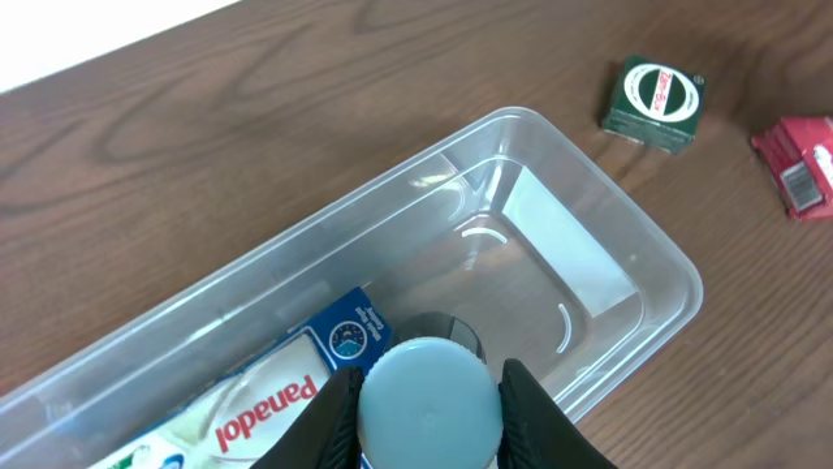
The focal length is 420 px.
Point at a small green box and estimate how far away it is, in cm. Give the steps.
Pixel: (657, 93)
Opposite edges: (614, 90), (698, 118)
Size in the image = √((698 − 614)² + (118 − 90)²) = 89 px
True size ≈ 6.3 cm
Depth = focal length × true size / size in the image = 420 × 6.3 / 89 = 29.7 cm
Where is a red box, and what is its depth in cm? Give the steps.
Pixel: (794, 145)
Opposite edges: (792, 117), (792, 216)
Size in the image = 216 − 117 = 99 px
True size ≈ 7.1 cm
Depth = focal length × true size / size in the image = 420 × 7.1 / 99 = 30.1 cm
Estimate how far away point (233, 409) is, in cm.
19.7
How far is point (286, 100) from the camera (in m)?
0.345
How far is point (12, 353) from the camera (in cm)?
26.2
